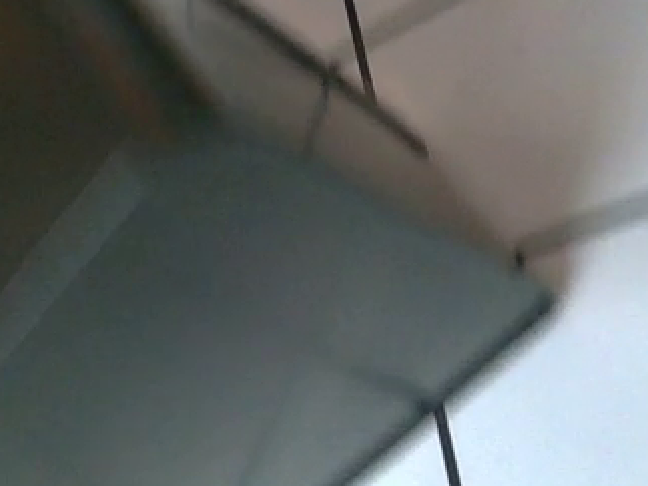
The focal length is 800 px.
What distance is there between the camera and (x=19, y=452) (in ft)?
0.45

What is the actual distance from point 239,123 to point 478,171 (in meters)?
0.17

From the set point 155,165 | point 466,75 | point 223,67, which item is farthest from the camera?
point 466,75

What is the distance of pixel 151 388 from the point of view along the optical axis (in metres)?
0.15

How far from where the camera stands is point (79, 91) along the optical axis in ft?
0.37

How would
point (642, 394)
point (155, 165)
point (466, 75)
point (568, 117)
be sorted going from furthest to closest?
point (466, 75) > point (568, 117) > point (642, 394) > point (155, 165)

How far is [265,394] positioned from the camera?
17.8 centimetres

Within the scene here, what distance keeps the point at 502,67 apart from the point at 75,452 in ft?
0.64

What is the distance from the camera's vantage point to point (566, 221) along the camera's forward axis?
253 mm

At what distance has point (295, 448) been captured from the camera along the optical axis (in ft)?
0.70

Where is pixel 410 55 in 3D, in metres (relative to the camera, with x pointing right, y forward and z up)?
(0.031, 0.300, 0.068)

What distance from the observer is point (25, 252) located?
4.40 inches

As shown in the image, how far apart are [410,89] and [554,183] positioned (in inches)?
2.64

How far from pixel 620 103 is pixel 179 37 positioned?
0.563 ft

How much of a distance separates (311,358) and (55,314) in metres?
0.07

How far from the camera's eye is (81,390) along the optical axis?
0.13 meters

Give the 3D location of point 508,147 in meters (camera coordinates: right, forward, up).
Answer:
(0.060, 0.270, 0.031)

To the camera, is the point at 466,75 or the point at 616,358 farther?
the point at 466,75

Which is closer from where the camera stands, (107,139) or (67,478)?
(107,139)

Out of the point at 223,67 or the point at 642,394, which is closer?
the point at 223,67

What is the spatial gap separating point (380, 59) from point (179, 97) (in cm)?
20.6

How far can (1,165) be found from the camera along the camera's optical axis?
120 millimetres

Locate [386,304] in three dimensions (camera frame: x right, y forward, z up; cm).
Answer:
(1.4, 18.0, -1.4)
